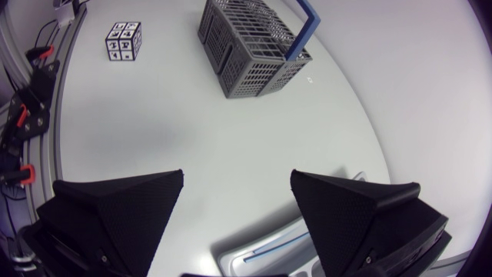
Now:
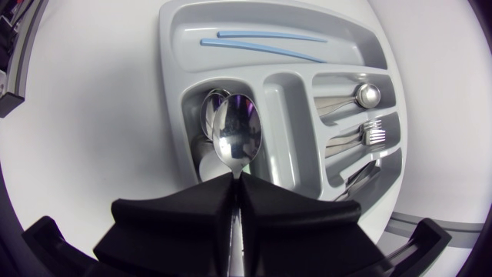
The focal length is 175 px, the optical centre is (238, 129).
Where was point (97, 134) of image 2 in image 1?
out of view
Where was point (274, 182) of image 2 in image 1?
out of view
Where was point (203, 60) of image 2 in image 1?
[248, 270]
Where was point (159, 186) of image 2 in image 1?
out of view
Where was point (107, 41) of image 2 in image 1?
[176, 269]
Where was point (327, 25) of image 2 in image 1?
hidden
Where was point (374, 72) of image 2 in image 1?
hidden
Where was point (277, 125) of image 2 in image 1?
out of view
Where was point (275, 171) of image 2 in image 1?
out of view
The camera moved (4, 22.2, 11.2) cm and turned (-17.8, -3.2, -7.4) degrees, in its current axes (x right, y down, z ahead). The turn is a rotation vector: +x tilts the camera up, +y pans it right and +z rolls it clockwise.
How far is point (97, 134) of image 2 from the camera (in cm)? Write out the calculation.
Match in image 1: out of view, so can't triangulate
Estimated depth ≈ 12.6 cm
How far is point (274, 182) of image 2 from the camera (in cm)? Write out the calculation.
Match in image 1: out of view, so can't triangulate
Estimated depth ≈ 14.0 cm
